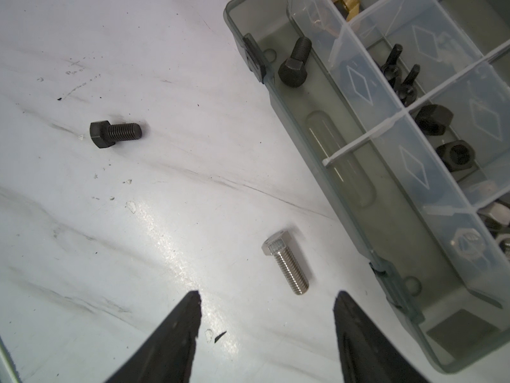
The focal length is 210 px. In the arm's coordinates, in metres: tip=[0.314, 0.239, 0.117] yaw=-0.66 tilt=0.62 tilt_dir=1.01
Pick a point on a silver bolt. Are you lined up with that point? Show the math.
Silver bolt: at (286, 266)
Spot straight below the gripper: (276, 263)
Offset right in the picture ≈ 0.009 m
Offset up in the picture ≈ 0.001 m
Picture right, in the arm's axes = (cos(yaw), sin(yaw)) = (cos(-0.66), sin(-0.66)) = (0.790, -0.613)
Picture up, in the arm's axes = (-sin(yaw), cos(yaw)) = (0.613, 0.790)
Move = offset right × picture right + offset up × picture up = 0.009 × (0.790, -0.613) + 0.001 × (0.613, 0.790) = (0.008, -0.005) m
New position = tip + move = (0.314, 0.239) + (0.008, -0.005) = (0.322, 0.234) m
Distance to move = √(0.008² + (-0.005)²) = 0.009 m
Lined up (within 0.02 m)? 0.009 < 0.02, so yes
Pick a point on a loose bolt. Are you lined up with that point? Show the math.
Loose bolt: at (114, 132)
Spot straight below the gripper: (276, 263)
Offset right in the picture ≈ -0.157 m
Offset up in the picture ≈ 0.115 m
Picture right, in the arm's axes = (cos(yaw), sin(yaw)) = (cos(-0.66), sin(-0.66)) = (0.790, -0.613)
Picture up, in the arm's axes = (-sin(yaw), cos(yaw)) = (0.613, 0.790)
Move = offset right × picture right + offset up × picture up = -0.157 × (0.790, -0.613) + 0.115 × (0.613, 0.790) = (-0.054, 0.187) m
New position = tip + move = (0.314, 0.239) + (-0.054, 0.187) = (0.260, 0.426) m
Distance to move = √((-0.054)² + 0.187²) = 0.195 m
Lined up (within 0.02 m)? 0.195 ≥ 0.02, so no
